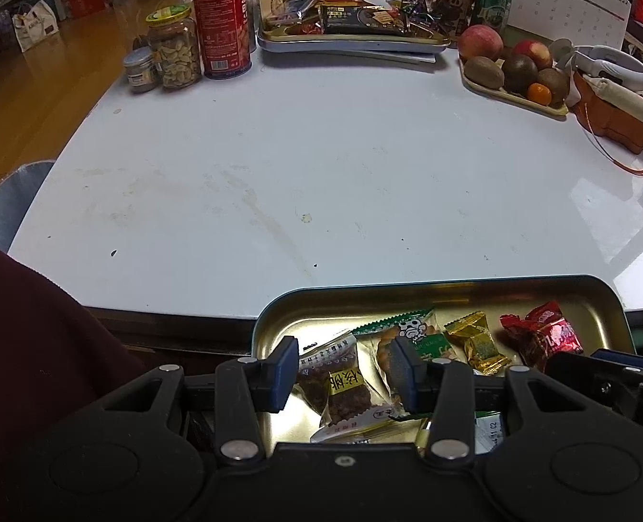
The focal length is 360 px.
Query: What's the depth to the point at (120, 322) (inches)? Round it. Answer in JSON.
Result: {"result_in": 11}
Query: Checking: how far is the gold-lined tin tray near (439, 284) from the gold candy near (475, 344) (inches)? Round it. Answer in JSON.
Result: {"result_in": 2}
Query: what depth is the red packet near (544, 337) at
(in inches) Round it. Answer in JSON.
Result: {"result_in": 9}
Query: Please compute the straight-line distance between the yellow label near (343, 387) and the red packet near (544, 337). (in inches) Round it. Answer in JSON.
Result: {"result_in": 6}
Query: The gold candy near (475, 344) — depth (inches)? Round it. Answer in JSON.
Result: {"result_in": 9}
